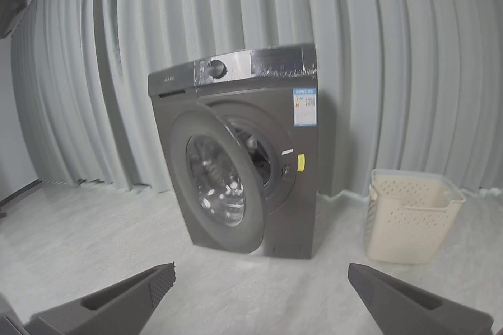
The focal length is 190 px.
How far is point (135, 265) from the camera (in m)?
0.80
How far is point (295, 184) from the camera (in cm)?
64.2
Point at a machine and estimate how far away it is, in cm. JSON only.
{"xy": [236, 117], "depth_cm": 59.7}
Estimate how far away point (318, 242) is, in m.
0.89
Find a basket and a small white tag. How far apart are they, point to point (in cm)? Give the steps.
Basket: pixel (420, 215), depth: about 55.9 cm
Small white tag: pixel (303, 96), depth: about 51.7 cm
Gap across the image: about 62.5 cm
Depth gap = 55.9 - 51.7 = 4.2 cm
Straight-line distance = sqrt(gap across the image^2 + depth gap^2) = sqrt(62.5^2 + 4.2^2) = 62.6 cm
